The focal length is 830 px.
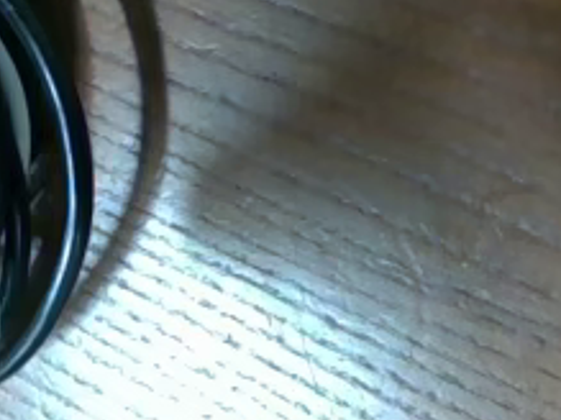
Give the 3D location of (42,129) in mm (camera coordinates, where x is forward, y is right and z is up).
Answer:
(129, -38, 13)

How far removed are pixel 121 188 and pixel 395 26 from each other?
0.049 metres

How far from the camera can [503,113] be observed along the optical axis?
11.5 centimetres

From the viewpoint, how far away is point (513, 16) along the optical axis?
0.112 m

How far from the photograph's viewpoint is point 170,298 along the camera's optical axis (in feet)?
0.444

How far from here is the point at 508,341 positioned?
4.82 inches

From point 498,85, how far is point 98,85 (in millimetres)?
59

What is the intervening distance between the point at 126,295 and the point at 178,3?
0.048 meters

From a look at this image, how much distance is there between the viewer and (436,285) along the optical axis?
0.123 meters

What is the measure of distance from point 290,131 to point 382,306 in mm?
29

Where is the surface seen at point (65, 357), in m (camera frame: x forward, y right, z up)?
(0.144, -0.038, -0.026)

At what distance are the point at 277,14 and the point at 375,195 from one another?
29 millimetres

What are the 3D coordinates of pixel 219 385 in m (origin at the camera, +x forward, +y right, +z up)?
(0.137, -0.010, -0.029)

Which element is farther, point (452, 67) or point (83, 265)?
point (83, 265)

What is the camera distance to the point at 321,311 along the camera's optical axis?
0.129 metres

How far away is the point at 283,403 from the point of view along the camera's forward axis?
135mm

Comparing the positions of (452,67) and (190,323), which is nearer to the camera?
(452,67)

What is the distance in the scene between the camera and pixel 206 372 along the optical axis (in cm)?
13.7

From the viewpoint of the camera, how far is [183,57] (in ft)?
0.410

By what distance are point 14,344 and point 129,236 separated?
26 mm
